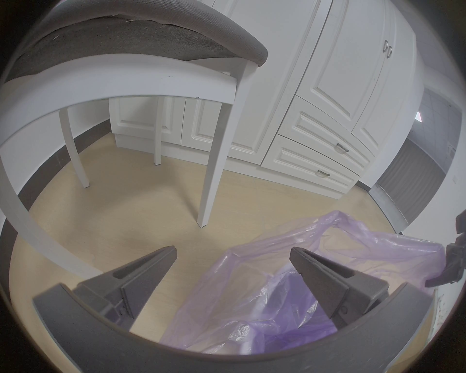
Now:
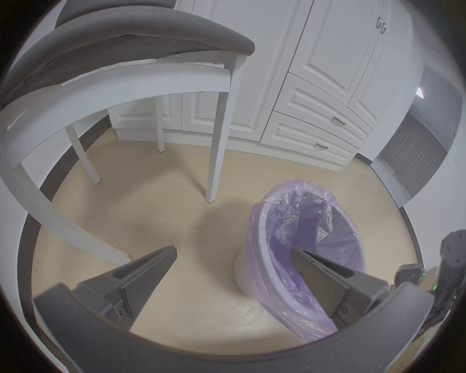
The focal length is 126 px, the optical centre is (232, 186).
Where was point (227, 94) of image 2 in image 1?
[231, 106]
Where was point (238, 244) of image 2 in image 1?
[228, 278]
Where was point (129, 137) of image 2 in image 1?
[127, 145]
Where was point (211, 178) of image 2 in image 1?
[204, 201]
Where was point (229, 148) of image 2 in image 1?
[229, 168]
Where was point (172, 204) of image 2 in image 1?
[159, 223]
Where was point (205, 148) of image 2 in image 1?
[202, 166]
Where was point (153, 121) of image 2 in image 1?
[152, 131]
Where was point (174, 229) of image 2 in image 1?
hidden
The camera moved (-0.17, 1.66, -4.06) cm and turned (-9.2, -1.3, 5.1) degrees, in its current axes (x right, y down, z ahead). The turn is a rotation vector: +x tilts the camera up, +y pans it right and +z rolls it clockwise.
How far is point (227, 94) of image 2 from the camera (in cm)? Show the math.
Same point in image 1: (231, 106)
Lens distortion: too large to triangulate
Estimated depth ≈ 18.8 cm
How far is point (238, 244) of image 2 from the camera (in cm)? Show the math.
Same point in image 1: (228, 278)
Lens distortion: too large to triangulate
Estimated depth ≈ 36.9 cm
